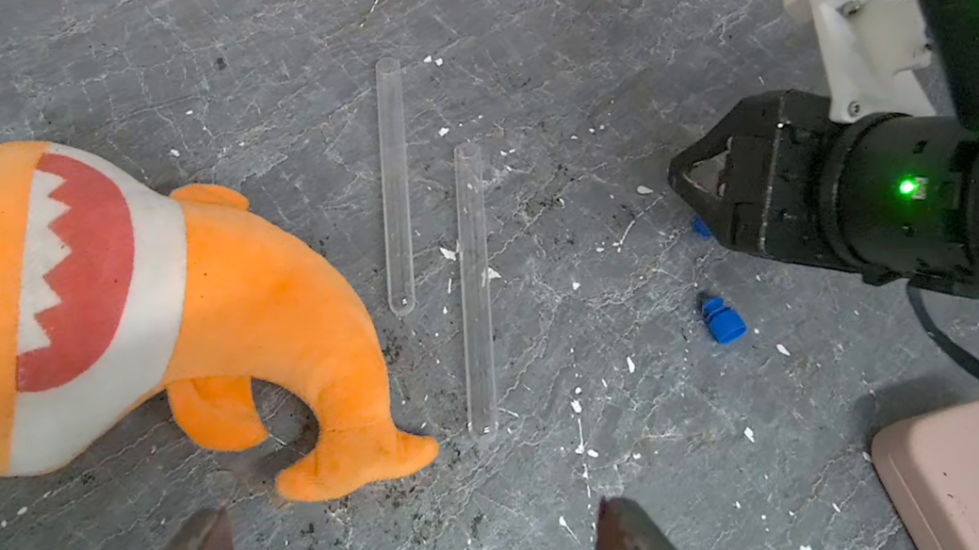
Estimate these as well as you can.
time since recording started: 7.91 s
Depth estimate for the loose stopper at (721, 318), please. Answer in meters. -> 0.324 m
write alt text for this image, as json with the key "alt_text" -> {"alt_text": "an orange plush shark, two clear tubes and small blue pieces on a grey surface, with a black robot gripper at the right"}
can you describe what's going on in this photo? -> an orange and white plush shark lies on the left, with two clear tubes next to it and a couple of small blue pieces further right. a black robot gripper with a green light reaches in from the right, and part of a pinkish object shows in the bottom right corner. the grey surface is littered with white flakes and dark specks.
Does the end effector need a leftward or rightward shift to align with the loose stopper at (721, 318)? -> right
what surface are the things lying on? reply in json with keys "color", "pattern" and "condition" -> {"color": "grey", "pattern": "marble-like with pale veins", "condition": "scattered with white flakes and dark specks"}
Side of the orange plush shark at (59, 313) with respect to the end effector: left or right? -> left
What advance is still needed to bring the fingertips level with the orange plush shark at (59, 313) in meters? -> 0.116 m
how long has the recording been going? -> 7.91 seconds
